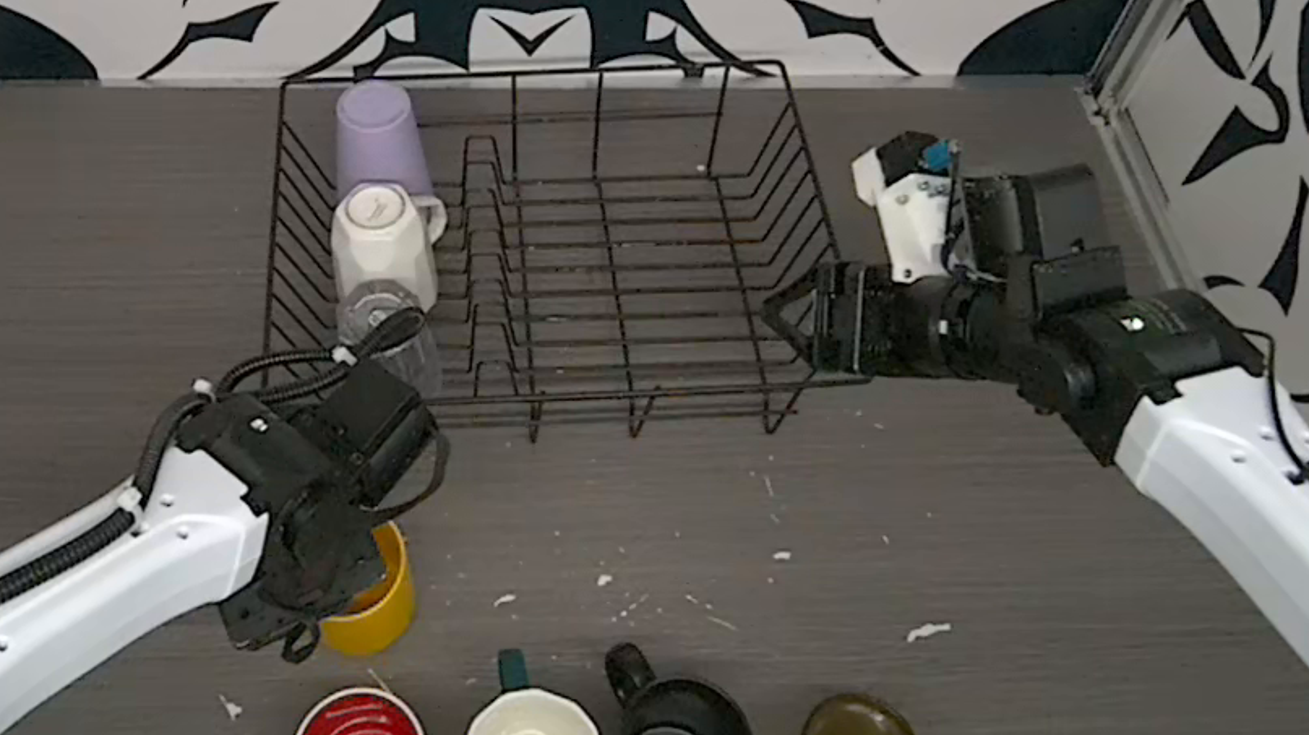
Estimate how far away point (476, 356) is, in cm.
98.8
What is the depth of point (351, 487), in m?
0.671
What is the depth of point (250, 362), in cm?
76.8
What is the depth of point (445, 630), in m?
0.890
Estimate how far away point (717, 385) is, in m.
1.001
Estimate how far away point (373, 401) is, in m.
0.680
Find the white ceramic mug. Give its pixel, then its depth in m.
(377, 229), 0.951 m
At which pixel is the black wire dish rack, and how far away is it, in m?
(618, 245), 1.080 m
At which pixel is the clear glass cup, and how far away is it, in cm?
(362, 305), 93.9 cm
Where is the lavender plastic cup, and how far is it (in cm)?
(378, 124), 99.5 cm
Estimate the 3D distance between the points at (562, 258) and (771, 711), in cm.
42.6
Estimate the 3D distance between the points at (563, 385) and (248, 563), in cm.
44.8
